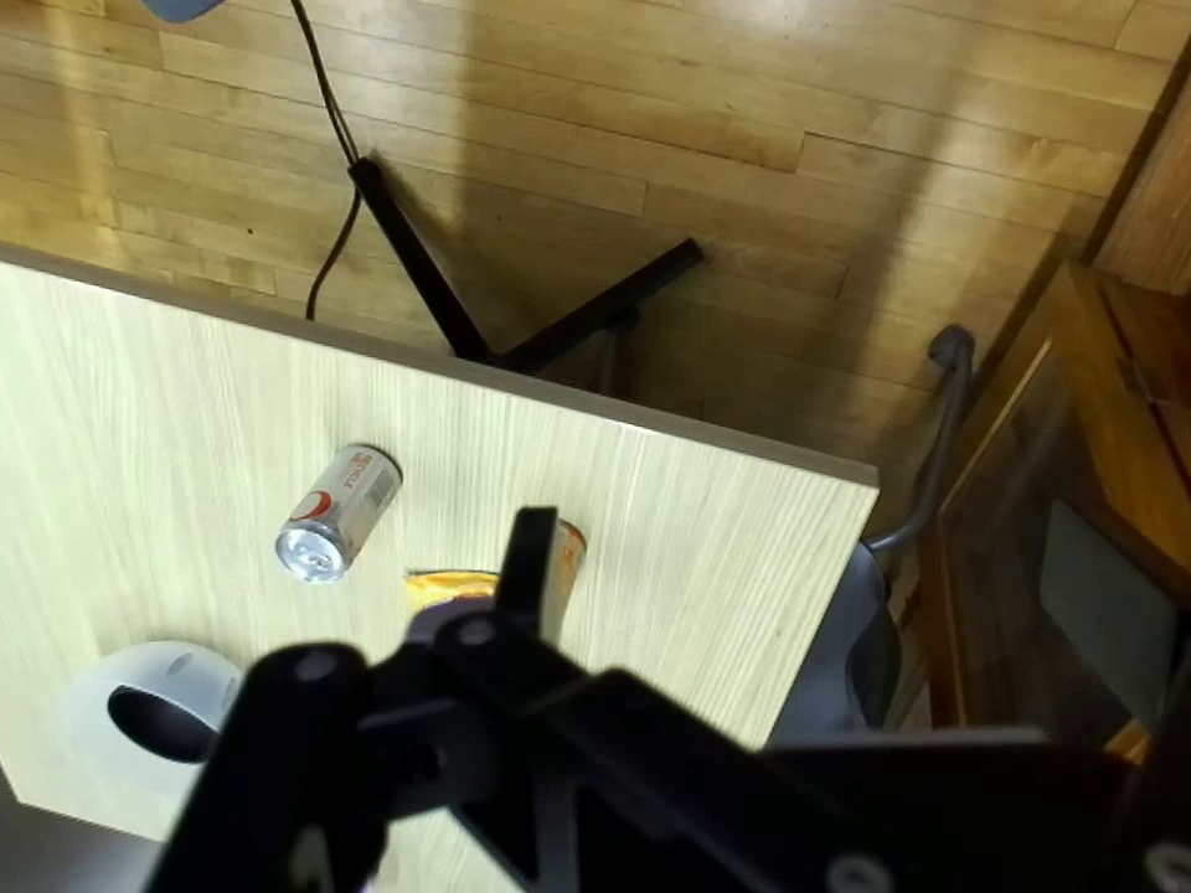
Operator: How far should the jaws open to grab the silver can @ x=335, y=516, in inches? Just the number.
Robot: 2
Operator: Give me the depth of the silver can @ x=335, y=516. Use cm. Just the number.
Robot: 65
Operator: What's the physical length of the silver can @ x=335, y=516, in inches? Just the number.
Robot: 4
